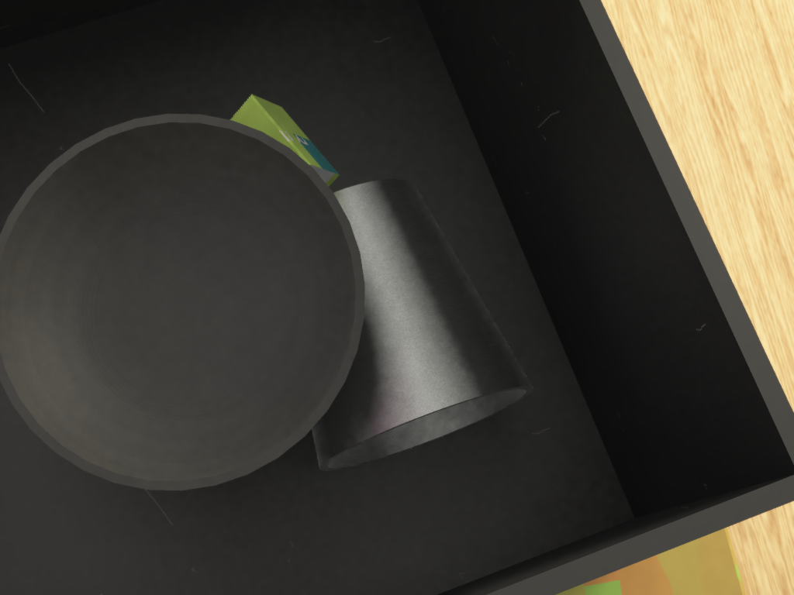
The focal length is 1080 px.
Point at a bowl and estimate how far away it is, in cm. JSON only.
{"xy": [177, 301], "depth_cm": 37.5}
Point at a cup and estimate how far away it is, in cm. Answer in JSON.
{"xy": [412, 337], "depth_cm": 37.0}
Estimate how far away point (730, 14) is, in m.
1.37
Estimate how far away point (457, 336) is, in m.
0.37
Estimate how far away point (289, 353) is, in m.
0.37
